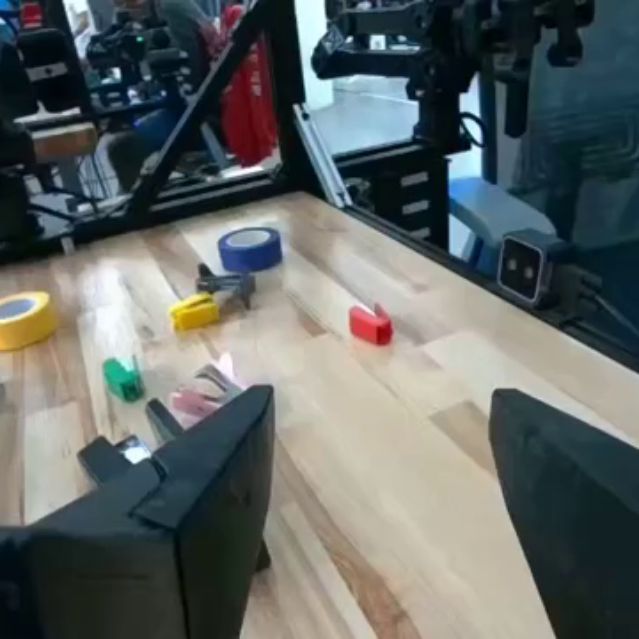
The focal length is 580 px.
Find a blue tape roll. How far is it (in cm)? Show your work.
Pixel: (251, 245)
Edge pixels: (221, 254), (281, 245)
Size in the image = √((281 − 221)² + (254 − 245)²) = 61 px
True size ≈ 6.0 cm
Distance from the camera = focal length × true size ÷ size in the image = 580 × 6.0 ÷ 61 = 57.0 cm
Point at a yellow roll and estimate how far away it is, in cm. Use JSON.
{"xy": [18, 320], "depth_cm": 47.4}
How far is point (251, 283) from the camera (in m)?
0.511
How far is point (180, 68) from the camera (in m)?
1.478
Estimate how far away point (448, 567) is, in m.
0.257
